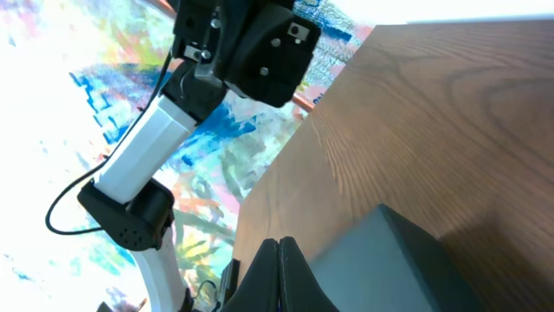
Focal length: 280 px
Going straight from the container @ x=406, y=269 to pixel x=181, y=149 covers 124 centimetres.
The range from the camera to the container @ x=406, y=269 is 21 centimetres.
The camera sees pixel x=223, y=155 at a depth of 133 centimetres.
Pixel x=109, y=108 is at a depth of 123 centimetres.
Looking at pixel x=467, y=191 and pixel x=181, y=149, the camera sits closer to pixel x=467, y=191.
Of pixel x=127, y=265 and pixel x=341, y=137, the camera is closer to pixel x=341, y=137.
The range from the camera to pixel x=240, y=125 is 127 centimetres.
